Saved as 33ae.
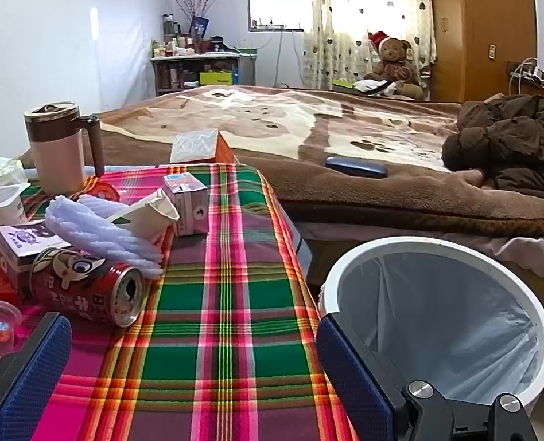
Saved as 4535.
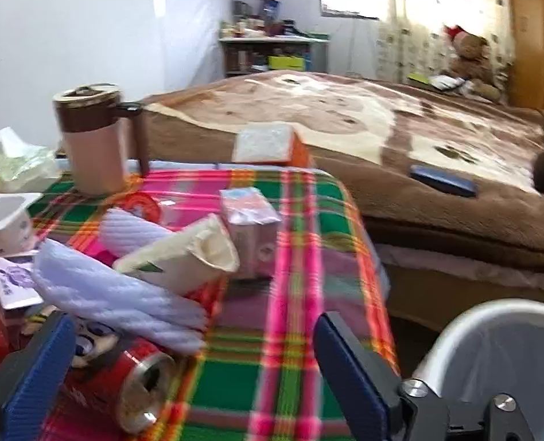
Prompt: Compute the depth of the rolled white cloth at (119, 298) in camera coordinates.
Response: About 16.5 cm

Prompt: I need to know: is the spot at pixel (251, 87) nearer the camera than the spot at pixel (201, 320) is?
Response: No

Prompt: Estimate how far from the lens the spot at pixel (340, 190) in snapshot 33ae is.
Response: About 67.0 cm

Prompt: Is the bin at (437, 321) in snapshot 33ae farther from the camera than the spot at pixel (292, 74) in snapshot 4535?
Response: No

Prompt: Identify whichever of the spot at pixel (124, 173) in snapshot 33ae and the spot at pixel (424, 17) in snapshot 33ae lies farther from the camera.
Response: The spot at pixel (424, 17) in snapshot 33ae

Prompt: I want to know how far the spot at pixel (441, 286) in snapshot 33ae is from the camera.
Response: About 38.3 cm

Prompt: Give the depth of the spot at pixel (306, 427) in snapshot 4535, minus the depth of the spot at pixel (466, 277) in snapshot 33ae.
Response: -19.3 cm

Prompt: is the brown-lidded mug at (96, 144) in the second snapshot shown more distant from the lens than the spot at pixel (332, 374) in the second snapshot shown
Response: Yes

